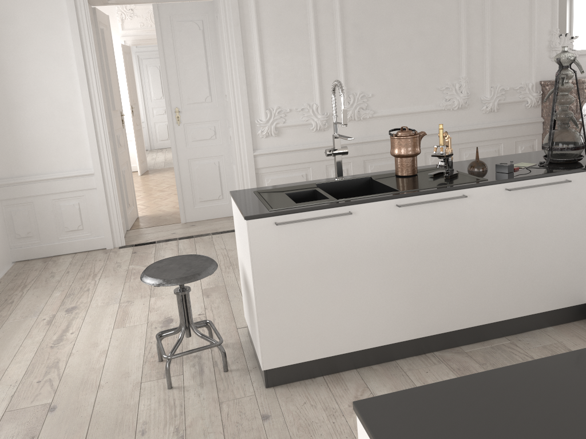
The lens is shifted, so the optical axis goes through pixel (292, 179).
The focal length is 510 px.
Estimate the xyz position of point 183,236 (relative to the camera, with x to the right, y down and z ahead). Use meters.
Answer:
(-1.14, 0.60, 5.24)

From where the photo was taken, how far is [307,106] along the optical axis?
5.30 m

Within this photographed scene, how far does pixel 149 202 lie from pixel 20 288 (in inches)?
118

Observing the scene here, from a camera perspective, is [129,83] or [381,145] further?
[129,83]

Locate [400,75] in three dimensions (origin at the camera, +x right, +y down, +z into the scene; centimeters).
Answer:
(117, -112, 550)

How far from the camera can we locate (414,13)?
213 inches

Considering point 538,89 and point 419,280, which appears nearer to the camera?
point 419,280

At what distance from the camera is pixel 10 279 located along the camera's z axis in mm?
4416

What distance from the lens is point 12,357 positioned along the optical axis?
9.95ft

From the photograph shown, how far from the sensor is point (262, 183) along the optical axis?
5338 mm

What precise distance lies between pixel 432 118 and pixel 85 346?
419 centimetres

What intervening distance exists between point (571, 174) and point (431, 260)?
0.90 meters

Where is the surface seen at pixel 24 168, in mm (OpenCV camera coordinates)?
(-2537, -102, 4786)

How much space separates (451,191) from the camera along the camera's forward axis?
2.55 m

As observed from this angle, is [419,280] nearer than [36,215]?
Yes

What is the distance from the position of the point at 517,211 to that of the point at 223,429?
181 centimetres

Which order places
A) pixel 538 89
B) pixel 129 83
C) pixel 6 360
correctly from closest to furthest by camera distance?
pixel 6 360 < pixel 538 89 < pixel 129 83

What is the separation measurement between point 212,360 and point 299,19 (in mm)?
3562

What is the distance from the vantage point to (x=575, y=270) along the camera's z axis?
2.82m

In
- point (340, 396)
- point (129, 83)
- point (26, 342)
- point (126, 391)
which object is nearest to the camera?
point (340, 396)

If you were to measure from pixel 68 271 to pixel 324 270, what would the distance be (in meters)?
2.97

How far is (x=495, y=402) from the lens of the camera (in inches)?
35.2

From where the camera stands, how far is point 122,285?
13.2 ft
